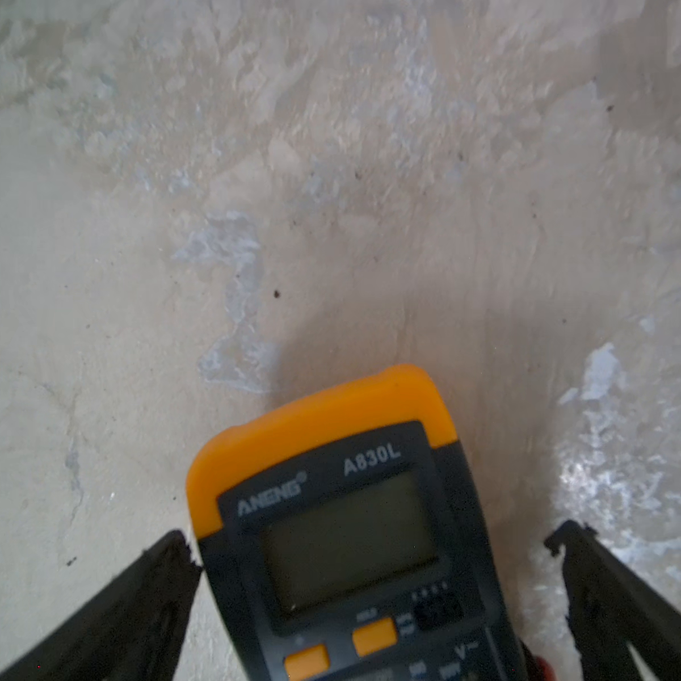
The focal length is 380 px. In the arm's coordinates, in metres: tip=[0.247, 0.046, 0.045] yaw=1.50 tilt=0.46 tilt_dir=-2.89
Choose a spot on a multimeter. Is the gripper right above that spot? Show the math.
Multimeter: at (334, 507)
Going straight down, the gripper lands at: (377, 556)
Error right in the image ~ -0.009 m
Error up in the image ~ 0.014 m
Image right, in the arm's axes = (cos(yaw), sin(yaw)) = (cos(1.50), sin(1.50)) = (0.071, 0.997)
Image up, in the arm's axes = (-sin(yaw), cos(yaw)) = (-0.997, 0.071)
Move = error right * image right + error up * image up = -0.009 * (0.071, 0.997) + 0.014 * (-0.997, 0.071) = (-0.015, -0.008) m
New position = tip + move = (0.247, 0.046) + (-0.015, -0.008) = (0.232, 0.038) m
Distance to move = sqrt((-0.015)**2 + (-0.008)**2) = 0.017 m
Lined up (within 0.02 m)? 0.017 < 0.02, so yes
